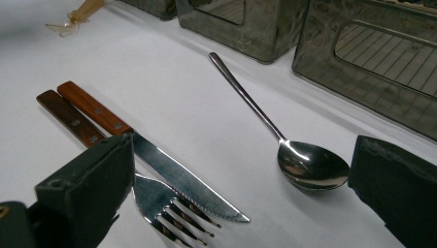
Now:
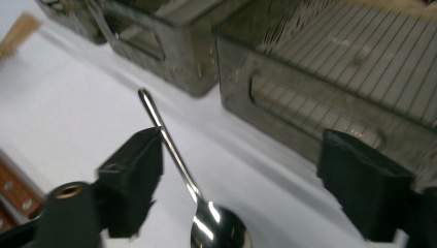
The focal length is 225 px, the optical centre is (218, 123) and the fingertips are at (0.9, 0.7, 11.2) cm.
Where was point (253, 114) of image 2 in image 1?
[329, 71]
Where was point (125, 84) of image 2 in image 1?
[194, 49]
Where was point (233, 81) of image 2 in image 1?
[318, 36]
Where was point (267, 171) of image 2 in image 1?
[342, 121]
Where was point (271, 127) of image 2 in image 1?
[347, 83]
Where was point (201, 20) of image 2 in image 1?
out of view
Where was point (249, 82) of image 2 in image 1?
[339, 32]
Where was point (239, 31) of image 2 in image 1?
out of view
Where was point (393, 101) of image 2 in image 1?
out of view
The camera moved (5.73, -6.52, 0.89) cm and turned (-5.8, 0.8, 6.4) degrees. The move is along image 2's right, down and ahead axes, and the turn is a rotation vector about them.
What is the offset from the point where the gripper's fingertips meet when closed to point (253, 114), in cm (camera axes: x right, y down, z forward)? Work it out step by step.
Same point in image 1: (329, 71)
Lens distortion: small
Corrected for the turn = (329, 71) rotated by (5.8, -0.8, -6.4) degrees = (321, 34)
Parallax in y = 34 − 114 = -80 px
Pixels from centre = 34 − 123 = -89 px
Depth = (focal length × move down − pixels from centre × move ahead) ÷ parallax = (225 × (-6.52) − (-89) × 0.89) ÷ (-80) = (-1467 − (-79.21)) ÷ (-80) = -1387.79 ÷ (-80) = 17.3 cm
Right of the camera = (x − centre x) × depth ÷ focal length = (253 − 218) × 17.3 ÷ 225 = 2.7 cm
Down from the camera = (y − centre y) × depth ÷ focal length = (114 − 123) × 17.3 ÷ 225 = -0.7 cm
Offset = (right, down, depth) − fingertips = (2.7, -0.7, 17.3) − (0.9, 0.7, 11.2) = (1.8, -1.4, 6.1) cm
Between the fingers? no
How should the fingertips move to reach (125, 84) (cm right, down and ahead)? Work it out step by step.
Same point in image 1: (194, 49)
Lens distortion: small
Corrected for the turn = (194, 49) rotated by (5.8, -0.8, -6.4) degrees = (180, 26)
Parallax in y = 26 − 84 = -58 px
Pixels from centre = 26 − 123 = -97 px
Depth = (focal length × move down − pixels from centre × move ahead) ÷ parallax = (225 × (-6.52) − (-97) × 0.89) ÷ (-58) = (-1467 − (-86.33)) ÷ (-58) = -1380.67 ÷ (-58) = 23.8 cm
Right of the camera = (x − centre x) × depth ÷ focal length = (125 − 218) × 23.8 ÷ 225 = -9.8 cm
Down from the camera = (y − centre y) × depth ÷ focal length = (84 − 123) × 23.8 ÷ 225 = -4.1 cm
Offset = (right, down, depth) − fingertips = (-9.8, -4.1, 23.8) − (0.9, 0.7, 11.2) = (-10.7, -4.8, 12.6) cm
Between the fingers? no
